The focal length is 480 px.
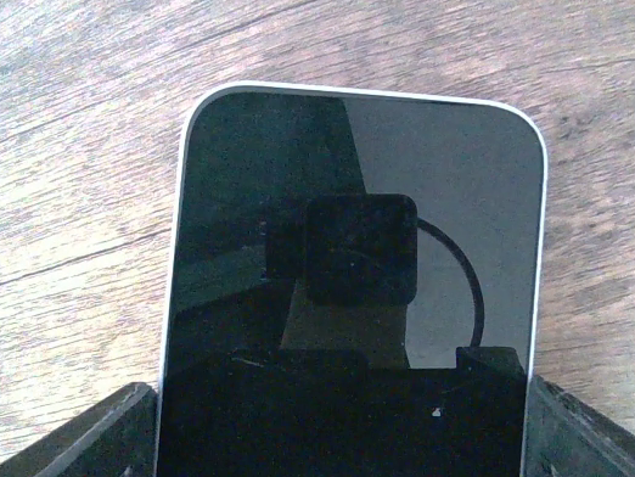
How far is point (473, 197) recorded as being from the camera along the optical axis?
0.091 metres

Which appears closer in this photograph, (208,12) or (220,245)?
(220,245)

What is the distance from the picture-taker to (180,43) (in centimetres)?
12.2

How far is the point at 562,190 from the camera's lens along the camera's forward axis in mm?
97

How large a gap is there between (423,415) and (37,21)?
145 millimetres

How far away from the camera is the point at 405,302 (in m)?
0.090

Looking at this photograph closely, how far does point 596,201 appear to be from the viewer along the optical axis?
95 millimetres

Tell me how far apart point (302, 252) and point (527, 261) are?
44 millimetres

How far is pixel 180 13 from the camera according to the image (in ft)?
0.403

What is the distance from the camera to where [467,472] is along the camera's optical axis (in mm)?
87

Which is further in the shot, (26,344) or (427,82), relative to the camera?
(26,344)

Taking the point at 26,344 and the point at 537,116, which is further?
the point at 26,344

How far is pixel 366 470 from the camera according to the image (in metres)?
0.088

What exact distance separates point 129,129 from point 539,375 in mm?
115

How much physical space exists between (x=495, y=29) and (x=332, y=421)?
0.291 ft

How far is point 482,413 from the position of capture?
88 millimetres

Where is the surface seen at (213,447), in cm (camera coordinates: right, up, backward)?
(-1.9, -3.9, -8.9)

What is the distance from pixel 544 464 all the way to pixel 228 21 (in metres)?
0.120

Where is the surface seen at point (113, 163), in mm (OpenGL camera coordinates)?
(-54, 20, -126)

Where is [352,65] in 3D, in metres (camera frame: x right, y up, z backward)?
(0.008, 0.040, -0.110)

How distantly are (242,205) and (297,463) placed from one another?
50 millimetres
